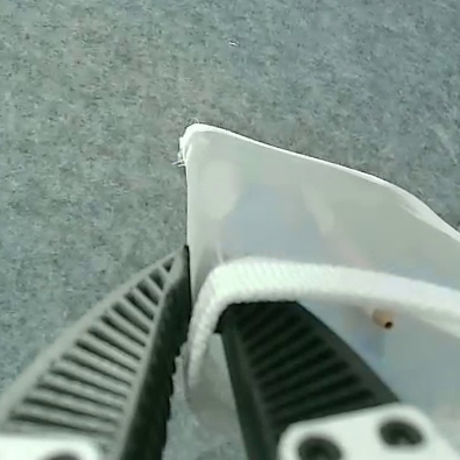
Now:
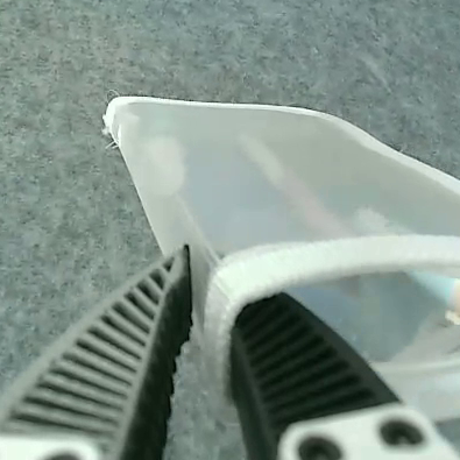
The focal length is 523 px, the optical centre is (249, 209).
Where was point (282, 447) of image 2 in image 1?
on the gripper
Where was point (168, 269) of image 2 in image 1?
on the gripper
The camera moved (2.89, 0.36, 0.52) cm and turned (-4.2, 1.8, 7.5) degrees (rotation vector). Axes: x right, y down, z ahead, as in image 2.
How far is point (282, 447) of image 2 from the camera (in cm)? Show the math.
In image 1: it moves with the camera, so can't triangulate
Depth ≈ 7.4 cm
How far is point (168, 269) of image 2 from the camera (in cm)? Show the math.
In image 1: it moves with the camera, so can't triangulate
Depth ≈ 12.7 cm
